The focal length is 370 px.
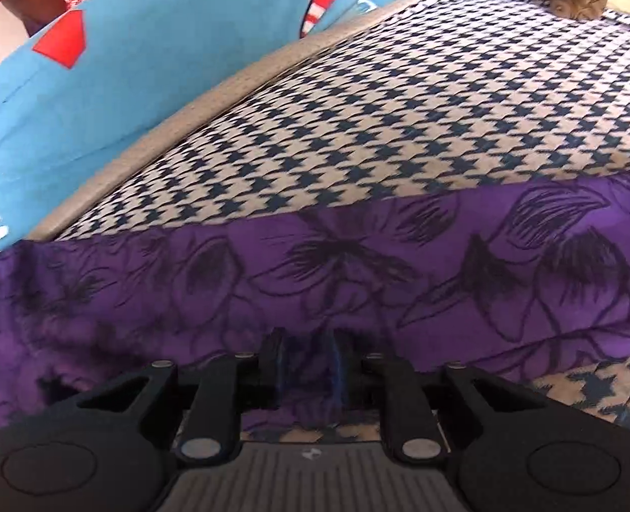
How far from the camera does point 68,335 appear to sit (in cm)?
19.0

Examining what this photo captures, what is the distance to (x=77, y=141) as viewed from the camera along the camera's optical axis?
29.0cm

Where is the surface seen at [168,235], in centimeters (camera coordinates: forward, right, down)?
(22.3, -9.2, -1.3)

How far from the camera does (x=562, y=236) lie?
15.4 centimetres

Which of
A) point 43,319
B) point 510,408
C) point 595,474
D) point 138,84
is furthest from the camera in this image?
point 138,84

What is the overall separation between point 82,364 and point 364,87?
0.911ft

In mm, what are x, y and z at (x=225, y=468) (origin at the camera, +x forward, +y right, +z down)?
(51, -14, 34)

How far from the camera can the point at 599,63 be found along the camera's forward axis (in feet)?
0.743

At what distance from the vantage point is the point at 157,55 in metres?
0.299

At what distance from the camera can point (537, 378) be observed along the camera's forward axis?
0.423 ft

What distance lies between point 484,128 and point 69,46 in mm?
361

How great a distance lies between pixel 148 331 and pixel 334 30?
35.0 centimetres

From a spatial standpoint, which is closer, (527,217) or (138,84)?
(527,217)

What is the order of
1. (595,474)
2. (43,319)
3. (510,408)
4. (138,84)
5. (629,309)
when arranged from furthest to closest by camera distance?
(138,84) → (43,319) → (629,309) → (510,408) → (595,474)

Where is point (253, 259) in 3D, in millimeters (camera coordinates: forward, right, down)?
(197, -33, 2)

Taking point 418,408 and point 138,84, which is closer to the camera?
point 418,408

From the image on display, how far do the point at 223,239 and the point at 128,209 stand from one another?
0.114m

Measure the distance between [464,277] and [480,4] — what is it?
0.388m

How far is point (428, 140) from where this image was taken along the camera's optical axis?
0.733ft

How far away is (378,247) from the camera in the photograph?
0.594ft

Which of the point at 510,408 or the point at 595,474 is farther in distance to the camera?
the point at 510,408

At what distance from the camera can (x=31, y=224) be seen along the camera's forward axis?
0.958 ft

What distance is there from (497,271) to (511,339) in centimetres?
3.3
